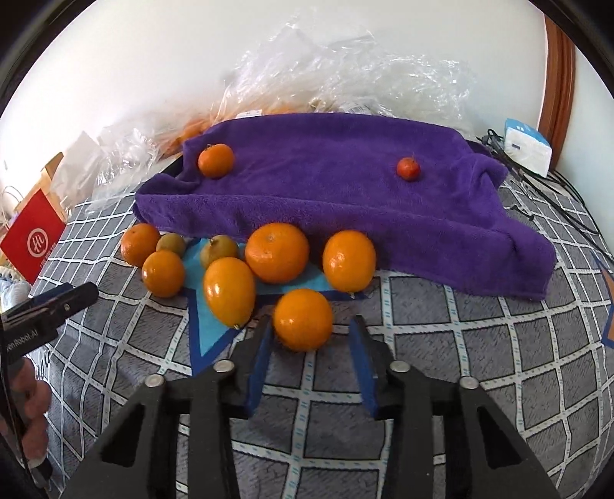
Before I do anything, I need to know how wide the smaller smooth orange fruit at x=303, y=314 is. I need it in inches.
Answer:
1.1 in
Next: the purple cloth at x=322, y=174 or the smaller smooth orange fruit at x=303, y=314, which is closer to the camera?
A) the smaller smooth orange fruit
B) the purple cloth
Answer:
A
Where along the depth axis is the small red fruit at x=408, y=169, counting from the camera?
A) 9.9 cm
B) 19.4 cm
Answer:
B
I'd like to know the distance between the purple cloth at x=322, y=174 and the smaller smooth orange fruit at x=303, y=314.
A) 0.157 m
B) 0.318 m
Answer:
A
